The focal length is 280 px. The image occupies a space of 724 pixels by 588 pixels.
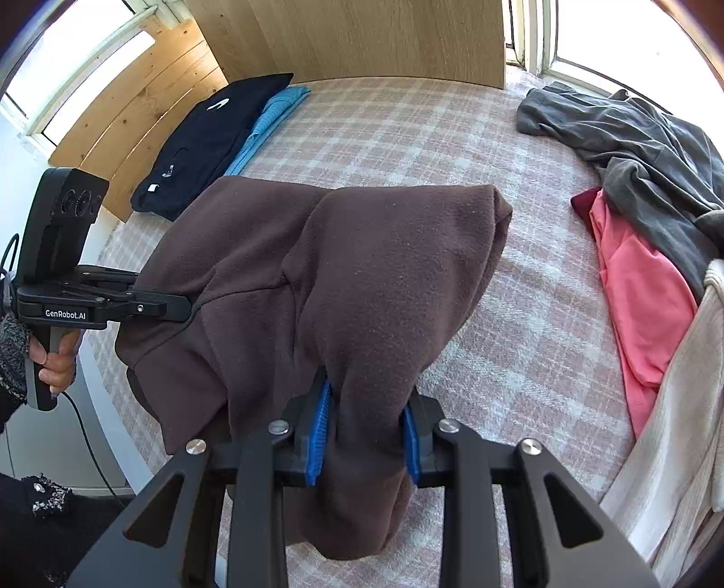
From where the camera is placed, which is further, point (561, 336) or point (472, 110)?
point (472, 110)

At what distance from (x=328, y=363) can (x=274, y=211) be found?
0.105 m

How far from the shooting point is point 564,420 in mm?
126

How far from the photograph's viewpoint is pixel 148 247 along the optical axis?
31.2 cm

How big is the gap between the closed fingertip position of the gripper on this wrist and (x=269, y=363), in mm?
59

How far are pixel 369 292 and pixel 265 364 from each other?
0.285ft

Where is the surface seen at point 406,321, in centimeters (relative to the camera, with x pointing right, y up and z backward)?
(1.5, -0.6, -9.7)

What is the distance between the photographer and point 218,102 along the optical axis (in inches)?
12.45

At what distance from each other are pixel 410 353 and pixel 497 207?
3.09 inches

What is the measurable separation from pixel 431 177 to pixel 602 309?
167 mm

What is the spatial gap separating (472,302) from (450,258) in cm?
2.4

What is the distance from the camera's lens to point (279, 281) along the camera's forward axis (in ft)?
0.512

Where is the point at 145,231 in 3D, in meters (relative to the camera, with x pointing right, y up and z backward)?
(-0.345, 0.114, -0.332)

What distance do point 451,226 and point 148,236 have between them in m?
0.429

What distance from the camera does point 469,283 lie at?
0.105 m

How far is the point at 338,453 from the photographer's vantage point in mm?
95

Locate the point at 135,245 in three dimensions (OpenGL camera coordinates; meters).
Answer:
(-0.367, 0.094, -0.333)

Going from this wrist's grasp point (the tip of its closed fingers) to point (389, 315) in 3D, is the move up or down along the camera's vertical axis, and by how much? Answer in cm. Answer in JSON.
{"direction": "up", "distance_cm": 3.2}

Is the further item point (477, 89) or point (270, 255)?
point (477, 89)

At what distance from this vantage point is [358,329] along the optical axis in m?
0.100

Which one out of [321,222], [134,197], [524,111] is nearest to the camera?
[321,222]

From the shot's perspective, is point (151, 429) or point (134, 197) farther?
point (134, 197)

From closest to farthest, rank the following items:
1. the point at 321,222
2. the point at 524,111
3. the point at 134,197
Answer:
the point at 321,222 < the point at 524,111 < the point at 134,197

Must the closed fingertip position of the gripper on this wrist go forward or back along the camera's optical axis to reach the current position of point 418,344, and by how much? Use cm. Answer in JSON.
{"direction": "back", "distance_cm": 3.3}

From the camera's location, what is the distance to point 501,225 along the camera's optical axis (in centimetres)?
11.5

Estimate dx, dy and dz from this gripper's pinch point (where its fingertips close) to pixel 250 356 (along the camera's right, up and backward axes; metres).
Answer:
(-0.067, 0.005, -0.023)

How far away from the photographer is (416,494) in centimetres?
13.7
